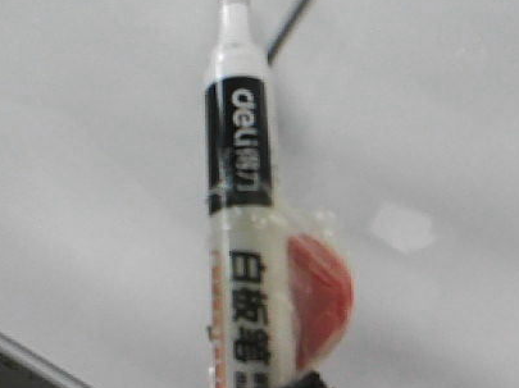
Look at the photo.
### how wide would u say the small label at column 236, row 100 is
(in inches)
0.5 inches

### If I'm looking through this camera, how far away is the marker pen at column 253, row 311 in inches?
4.4 inches

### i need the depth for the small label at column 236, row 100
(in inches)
4.8 inches

